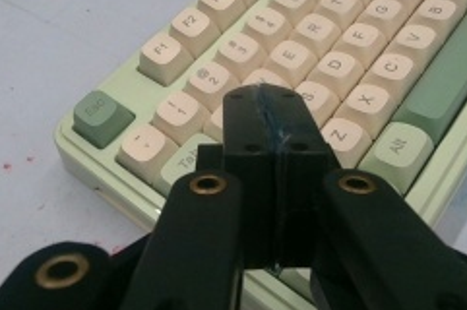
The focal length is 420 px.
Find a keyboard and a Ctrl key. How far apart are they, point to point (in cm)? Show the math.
Keyboard: pixel (382, 14), depth ~ 17.7 cm
Ctrl key: pixel (103, 117), depth ~ 16.2 cm
Offset in the image plane ~ 12.1 cm
Depth offset = 17.7 - 16.2 = 1.5 cm
Distance = sqrt(offset in the image plane**2 + depth offset**2) = sqrt(12.1**2 + 1.5**2) = 12.2 cm
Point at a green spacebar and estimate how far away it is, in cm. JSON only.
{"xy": [431, 105], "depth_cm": 15.0}
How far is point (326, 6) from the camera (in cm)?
18.4
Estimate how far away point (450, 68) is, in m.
0.16
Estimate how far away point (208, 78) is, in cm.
16.8
